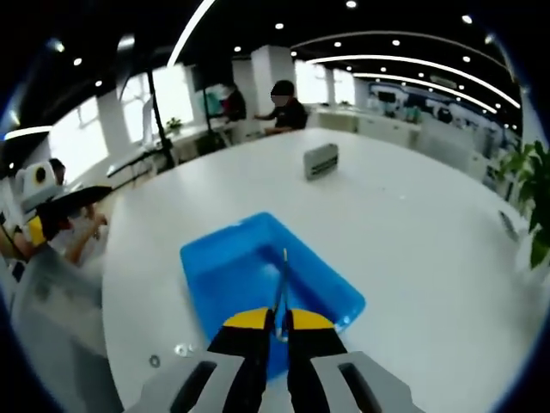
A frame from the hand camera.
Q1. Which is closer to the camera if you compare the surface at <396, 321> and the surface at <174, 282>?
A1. the surface at <396, 321>

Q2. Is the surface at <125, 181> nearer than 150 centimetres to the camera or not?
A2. no

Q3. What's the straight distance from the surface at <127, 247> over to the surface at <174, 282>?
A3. 17.9 centimetres

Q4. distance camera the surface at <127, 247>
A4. 27.8 centimetres

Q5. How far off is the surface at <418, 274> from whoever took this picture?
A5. 18.6 centimetres

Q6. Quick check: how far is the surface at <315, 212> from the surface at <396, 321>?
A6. 22.4 centimetres

